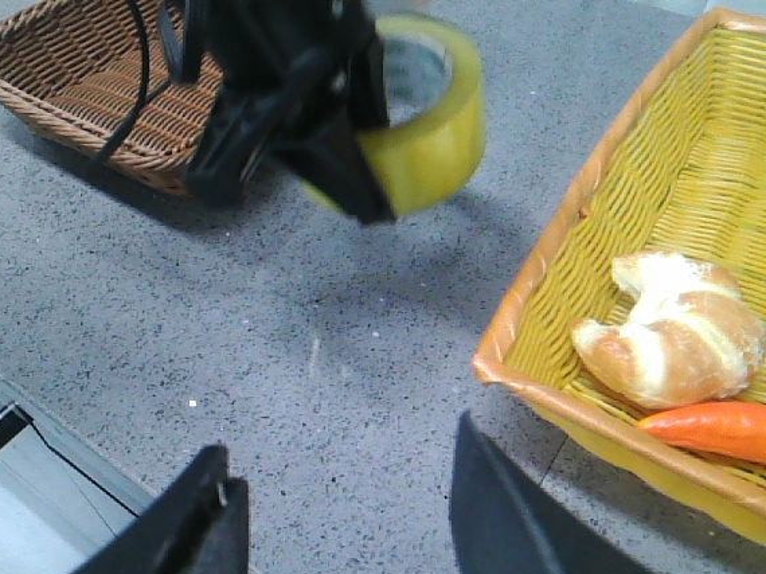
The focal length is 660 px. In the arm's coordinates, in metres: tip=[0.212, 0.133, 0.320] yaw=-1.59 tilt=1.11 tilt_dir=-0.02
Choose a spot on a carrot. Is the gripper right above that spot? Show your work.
Carrot: at (712, 430)
Going straight down, the gripper lands: below the picture
Offset right in the picture ≈ 0.165 m
Offset up in the picture ≈ 0.110 m
Picture right, in the arm's axes = (cos(yaw), sin(yaw)) = (cos(-1.59), sin(-1.59)) = (-0.019, -1.000)
Picture up, in the arm's axes = (-sin(yaw), cos(yaw)) = (1.000, -0.019)
Move = offset right * picture right + offset up * picture up = 0.165 * (-0.019, -1.000) + 0.110 * (1.000, -0.019) = (0.107, -0.167) m
Goal = tip + move = (0.212, 0.133) + (0.107, -0.167) = (0.319, -0.034) m
Length of the move = sqrt(0.107^2 + (-0.167)^2) = 0.198 m
Lined up (within 0.02 m)? 0.198 >= 0.02, so no
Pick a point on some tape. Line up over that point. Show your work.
Tape: at (437, 113)
Going straight down, the gripper lands: below the picture
Offset right in the picture ≈ 0.048 m
Offset up in the picture ≈ 0.230 m
Picture right, in the arm's axes = (cos(yaw), sin(yaw)) = (cos(-1.59), sin(-1.59)) = (-0.019, -1.000)
Picture up, in the arm's axes = (-sin(yaw), cos(yaw)) = (1.000, -0.019)
Move = offset right * picture right + offset up * picture up = 0.048 * (-0.019, -1.000) + 0.230 * (1.000, -0.019) = (0.229, -0.052) m
Goal = tip + move = (0.212, 0.133) + (0.229, -0.052) = (0.441, 0.081) m
Length of the move = sqrt(0.229^2 + (-0.052)^2) = 0.235 m
Lined up before moving (within 0.02 m)? 0.235 >= 0.02, so no
